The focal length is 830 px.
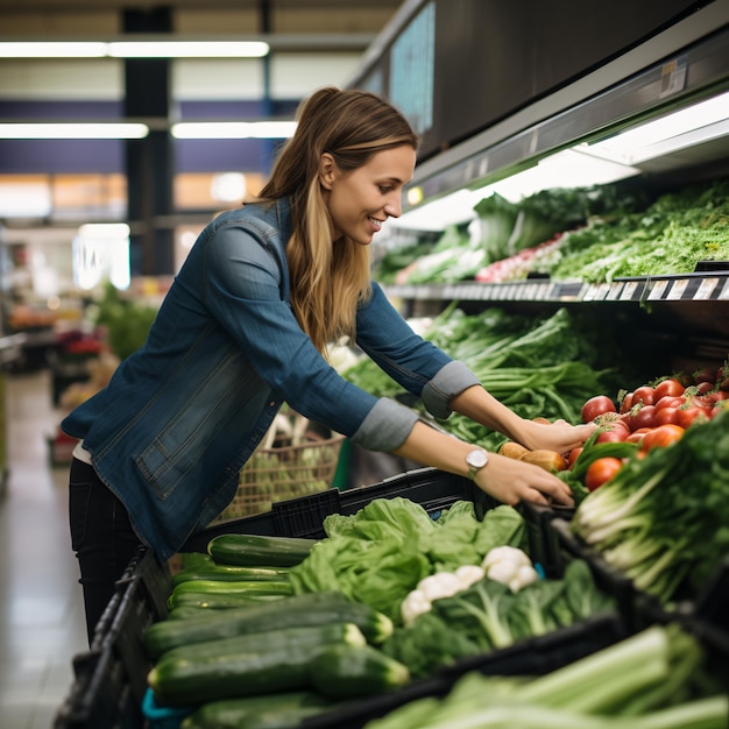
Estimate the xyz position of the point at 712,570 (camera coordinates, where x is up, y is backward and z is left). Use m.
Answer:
(-0.34, -1.35, -0.57)

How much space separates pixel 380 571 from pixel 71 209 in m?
18.7

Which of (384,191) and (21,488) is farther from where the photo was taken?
(21,488)

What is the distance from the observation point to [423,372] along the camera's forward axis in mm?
2574

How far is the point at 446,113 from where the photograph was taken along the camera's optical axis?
175 inches

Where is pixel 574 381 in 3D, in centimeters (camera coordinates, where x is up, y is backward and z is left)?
(-7, -325, -83)

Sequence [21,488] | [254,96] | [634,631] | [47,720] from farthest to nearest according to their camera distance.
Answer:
[254,96], [21,488], [47,720], [634,631]

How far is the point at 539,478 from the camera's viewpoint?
1827 mm

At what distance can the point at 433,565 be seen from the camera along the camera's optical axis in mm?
1814

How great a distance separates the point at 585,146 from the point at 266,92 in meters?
13.3

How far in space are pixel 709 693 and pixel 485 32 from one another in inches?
130

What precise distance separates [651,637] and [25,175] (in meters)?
19.1

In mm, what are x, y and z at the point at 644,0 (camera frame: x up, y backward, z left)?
(1004, -2285, -773)

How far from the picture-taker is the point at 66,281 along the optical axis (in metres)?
21.1

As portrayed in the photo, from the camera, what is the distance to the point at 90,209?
18.9 m

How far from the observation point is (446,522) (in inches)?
81.7

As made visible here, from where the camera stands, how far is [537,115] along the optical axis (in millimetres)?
2973

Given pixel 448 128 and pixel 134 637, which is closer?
pixel 134 637

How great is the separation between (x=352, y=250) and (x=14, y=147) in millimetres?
17592

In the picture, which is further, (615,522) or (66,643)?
(66,643)

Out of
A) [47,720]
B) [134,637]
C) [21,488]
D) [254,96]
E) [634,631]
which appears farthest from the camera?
[254,96]

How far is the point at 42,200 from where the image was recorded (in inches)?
729

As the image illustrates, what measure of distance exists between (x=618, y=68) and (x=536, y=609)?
1649 millimetres
